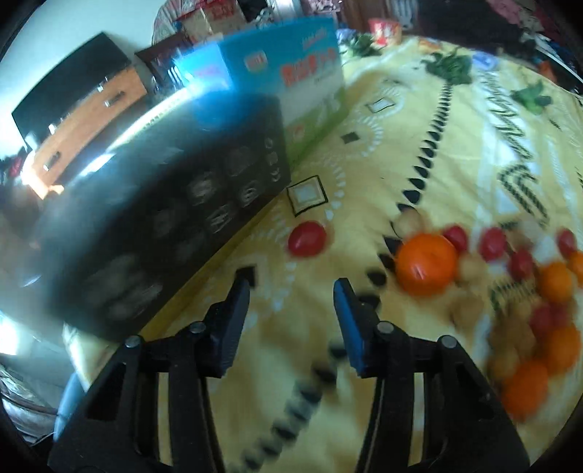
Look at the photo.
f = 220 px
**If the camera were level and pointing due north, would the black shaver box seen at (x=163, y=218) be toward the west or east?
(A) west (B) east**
(A)

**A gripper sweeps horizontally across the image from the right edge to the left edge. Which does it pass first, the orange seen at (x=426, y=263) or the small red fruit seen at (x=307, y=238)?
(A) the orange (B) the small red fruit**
(A)

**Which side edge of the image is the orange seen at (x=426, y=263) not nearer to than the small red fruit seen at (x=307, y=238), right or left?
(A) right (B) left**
(B)

